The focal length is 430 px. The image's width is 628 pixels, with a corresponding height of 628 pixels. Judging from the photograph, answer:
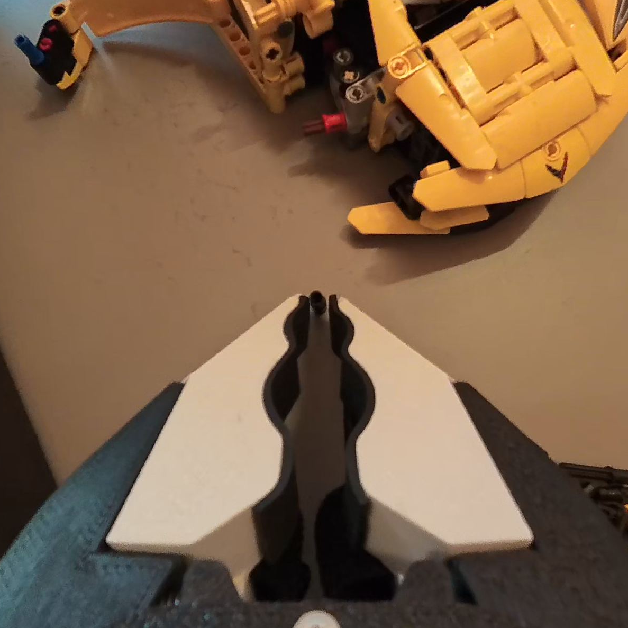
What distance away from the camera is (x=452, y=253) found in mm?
167

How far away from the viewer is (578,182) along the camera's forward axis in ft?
0.57

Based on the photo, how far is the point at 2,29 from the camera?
0.20 meters

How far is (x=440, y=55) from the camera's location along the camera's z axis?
14.1cm

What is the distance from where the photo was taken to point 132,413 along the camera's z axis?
15.3 cm

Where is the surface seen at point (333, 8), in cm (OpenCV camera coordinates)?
(0.7, -10.2, 15.2)

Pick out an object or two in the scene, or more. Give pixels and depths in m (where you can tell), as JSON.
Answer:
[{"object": "yellow lego car", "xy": [449, 30], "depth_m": 0.143}, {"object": "black pin", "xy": [316, 298]}, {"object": "yellow car model", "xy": [465, 68], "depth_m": 0.140}]

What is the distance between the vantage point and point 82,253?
171mm

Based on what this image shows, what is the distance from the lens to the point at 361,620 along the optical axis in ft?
0.16

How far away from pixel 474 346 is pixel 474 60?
0.10 meters

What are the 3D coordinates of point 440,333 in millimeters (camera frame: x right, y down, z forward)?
(48, 8, 159)

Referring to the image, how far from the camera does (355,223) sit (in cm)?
16.3
